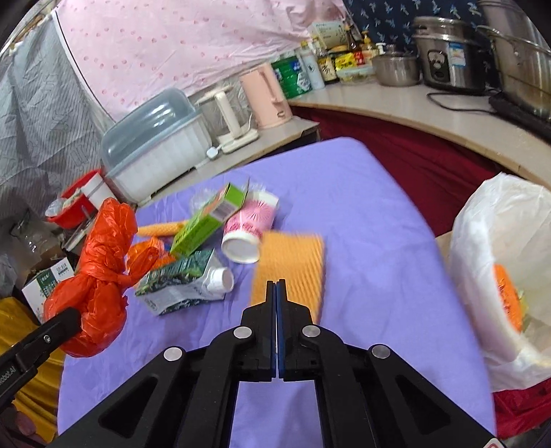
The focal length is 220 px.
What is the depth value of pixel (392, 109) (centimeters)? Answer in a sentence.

The depth of pixel (392, 109) is 43 cm.

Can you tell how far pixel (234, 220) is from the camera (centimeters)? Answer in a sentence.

Pixel (234, 220) has a depth from the camera of 28 cm.

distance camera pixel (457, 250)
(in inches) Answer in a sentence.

The distance between the lens and pixel (457, 250) is 7 in.

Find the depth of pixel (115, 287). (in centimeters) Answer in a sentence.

The range from the camera to pixel (115, 287) is 15 cm.

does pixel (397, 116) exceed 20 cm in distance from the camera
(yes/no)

Yes

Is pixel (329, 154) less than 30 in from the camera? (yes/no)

Yes

